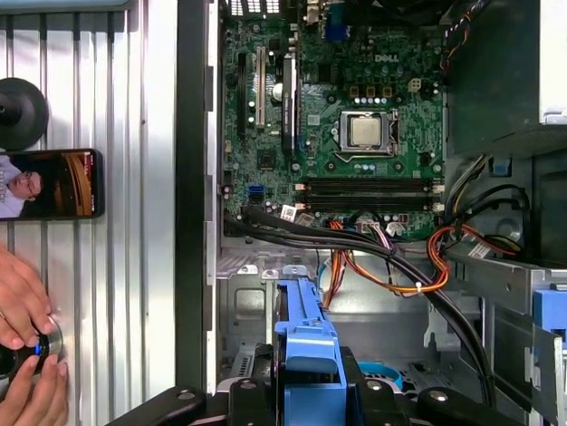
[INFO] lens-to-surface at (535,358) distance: 0.242 meters.
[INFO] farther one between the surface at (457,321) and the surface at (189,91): The surface at (457,321).
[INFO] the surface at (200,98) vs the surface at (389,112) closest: The surface at (200,98).
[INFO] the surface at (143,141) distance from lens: 0.416 meters.
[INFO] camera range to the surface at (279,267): 0.284 meters.
